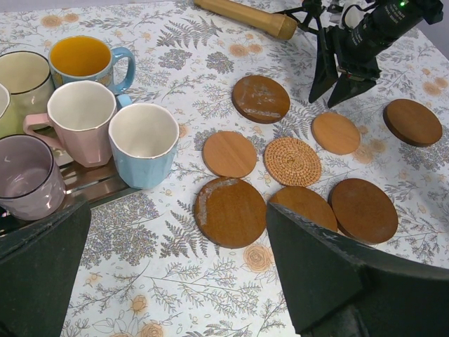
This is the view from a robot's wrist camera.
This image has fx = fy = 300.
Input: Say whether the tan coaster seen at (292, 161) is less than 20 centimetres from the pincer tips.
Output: No
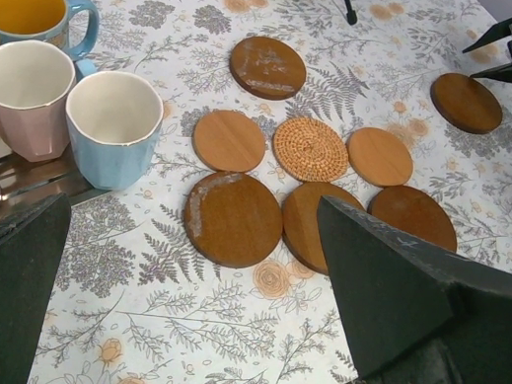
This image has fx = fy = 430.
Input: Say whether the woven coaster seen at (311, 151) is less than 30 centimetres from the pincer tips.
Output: No
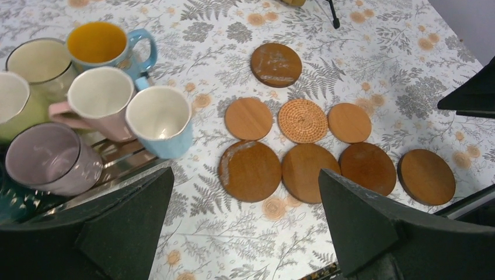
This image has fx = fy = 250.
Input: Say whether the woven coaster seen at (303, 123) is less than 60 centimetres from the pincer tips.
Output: Yes
